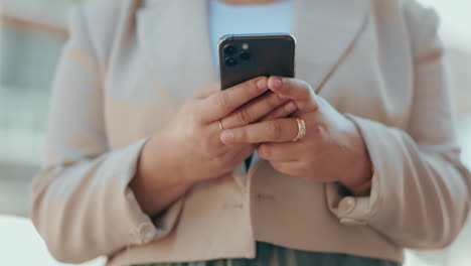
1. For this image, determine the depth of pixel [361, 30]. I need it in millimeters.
Roughly 852 mm.
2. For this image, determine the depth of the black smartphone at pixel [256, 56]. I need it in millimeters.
Roughly 658 mm.
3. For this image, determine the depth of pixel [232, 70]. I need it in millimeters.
Roughly 666 mm.
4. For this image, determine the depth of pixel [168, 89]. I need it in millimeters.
Roughly 827 mm.
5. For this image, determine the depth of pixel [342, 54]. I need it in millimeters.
Roughly 824 mm.
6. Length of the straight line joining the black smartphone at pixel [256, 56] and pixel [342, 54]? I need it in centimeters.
Around 19.9 cm.
